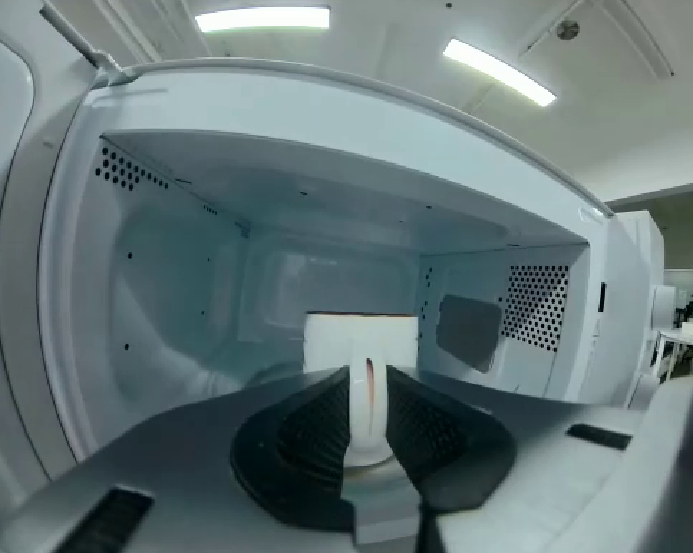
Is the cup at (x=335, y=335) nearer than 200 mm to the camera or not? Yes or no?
yes

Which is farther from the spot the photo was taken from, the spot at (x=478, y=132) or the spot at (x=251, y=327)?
spot at (x=251, y=327)

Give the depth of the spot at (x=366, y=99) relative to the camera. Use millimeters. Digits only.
68

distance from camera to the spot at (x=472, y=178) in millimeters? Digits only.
77

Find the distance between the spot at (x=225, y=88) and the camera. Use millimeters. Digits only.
61

